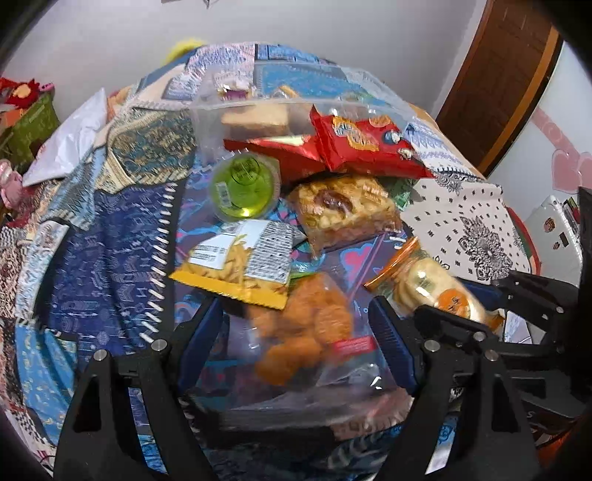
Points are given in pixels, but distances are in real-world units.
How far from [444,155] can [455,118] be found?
6.405 ft

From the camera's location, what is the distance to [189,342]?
7.2 cm

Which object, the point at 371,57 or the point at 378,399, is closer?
the point at 378,399

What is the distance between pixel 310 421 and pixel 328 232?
12.4 centimetres

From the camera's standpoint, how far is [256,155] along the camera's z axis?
0.161 metres

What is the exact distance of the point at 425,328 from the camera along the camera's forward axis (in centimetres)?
11.7

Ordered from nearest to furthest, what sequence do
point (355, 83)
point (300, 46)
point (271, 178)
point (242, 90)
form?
point (271, 178), point (242, 90), point (355, 83), point (300, 46)

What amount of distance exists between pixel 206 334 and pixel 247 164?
0.398ft

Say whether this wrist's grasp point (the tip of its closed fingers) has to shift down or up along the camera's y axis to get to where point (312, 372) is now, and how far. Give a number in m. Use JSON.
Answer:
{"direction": "down", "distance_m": 0.037}

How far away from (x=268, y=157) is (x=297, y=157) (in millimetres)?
23

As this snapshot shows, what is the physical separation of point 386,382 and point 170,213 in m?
0.220

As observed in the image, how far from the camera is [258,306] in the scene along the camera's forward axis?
0.110 m

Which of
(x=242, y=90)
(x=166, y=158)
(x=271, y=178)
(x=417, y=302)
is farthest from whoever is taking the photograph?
(x=166, y=158)

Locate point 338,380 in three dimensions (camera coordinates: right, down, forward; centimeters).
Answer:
(2.5, 8.2, 11.2)

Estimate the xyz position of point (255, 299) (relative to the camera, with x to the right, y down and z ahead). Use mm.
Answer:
(-20, 29, 106)

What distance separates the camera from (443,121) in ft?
5.324

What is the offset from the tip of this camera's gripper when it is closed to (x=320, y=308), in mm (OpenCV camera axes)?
(13, 1, -16)

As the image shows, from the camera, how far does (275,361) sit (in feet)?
0.334

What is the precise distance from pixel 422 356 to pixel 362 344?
46 mm

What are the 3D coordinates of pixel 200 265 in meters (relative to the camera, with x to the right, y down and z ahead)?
(-0.052, 0.014, 0.117)

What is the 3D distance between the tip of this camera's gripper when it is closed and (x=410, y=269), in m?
0.077

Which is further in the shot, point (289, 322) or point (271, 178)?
point (271, 178)

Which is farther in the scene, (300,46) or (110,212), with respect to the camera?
(300,46)

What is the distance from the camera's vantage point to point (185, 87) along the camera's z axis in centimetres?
31.7

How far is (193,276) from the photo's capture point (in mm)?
114

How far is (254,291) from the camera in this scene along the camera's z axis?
10.8 cm

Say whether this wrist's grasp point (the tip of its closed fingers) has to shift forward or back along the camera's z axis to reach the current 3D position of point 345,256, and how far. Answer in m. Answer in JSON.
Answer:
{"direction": "forward", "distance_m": 0.037}
